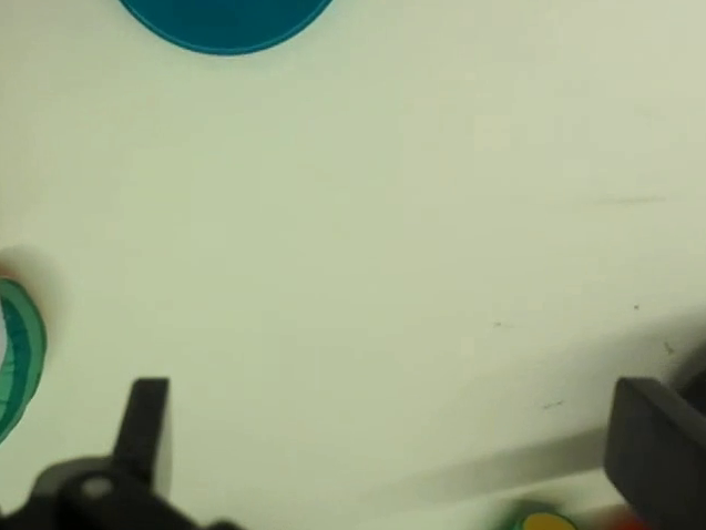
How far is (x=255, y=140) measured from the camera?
0.35m

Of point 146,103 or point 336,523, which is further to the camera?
point 336,523

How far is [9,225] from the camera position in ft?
1.19

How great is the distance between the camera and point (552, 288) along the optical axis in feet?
1.27

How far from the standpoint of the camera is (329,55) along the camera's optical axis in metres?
0.33

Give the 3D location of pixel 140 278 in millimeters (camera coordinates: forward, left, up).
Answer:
(376, 101, -6)

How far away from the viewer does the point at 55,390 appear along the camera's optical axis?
0.41 m

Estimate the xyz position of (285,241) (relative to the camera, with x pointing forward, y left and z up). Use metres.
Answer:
(0.370, 0.031, 0.011)

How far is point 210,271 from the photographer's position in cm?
37.6

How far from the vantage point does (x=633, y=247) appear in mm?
377

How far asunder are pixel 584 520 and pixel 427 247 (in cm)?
19.0

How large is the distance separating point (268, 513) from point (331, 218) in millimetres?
185

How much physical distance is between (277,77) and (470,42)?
0.08 meters

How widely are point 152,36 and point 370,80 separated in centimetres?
9.0

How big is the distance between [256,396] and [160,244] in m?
0.10

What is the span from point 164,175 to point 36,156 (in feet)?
0.19

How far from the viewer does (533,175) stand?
1.178ft

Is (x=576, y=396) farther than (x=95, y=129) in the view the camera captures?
Yes

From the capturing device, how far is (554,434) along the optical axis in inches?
16.79

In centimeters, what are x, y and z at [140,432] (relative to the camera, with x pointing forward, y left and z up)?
(12.9, 3.5, -2.8)

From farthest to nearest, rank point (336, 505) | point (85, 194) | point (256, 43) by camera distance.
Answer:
point (336, 505) > point (85, 194) > point (256, 43)

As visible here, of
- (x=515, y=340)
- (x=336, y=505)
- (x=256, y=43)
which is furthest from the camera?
(x=336, y=505)

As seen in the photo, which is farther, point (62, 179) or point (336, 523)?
point (336, 523)
